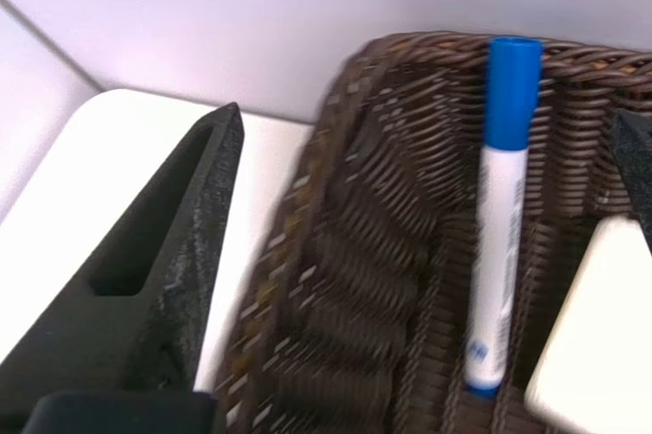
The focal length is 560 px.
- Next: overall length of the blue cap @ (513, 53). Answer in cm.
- 3.9 centimetres or so.
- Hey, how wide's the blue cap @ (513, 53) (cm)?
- The blue cap @ (513, 53): about 1.7 centimetres.
